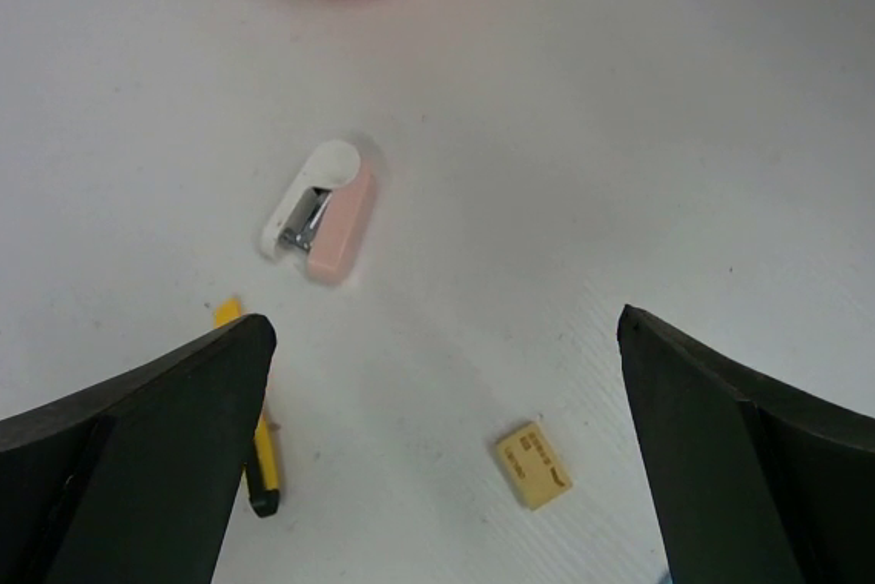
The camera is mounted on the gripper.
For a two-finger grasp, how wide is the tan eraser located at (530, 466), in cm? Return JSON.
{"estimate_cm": 2.5}
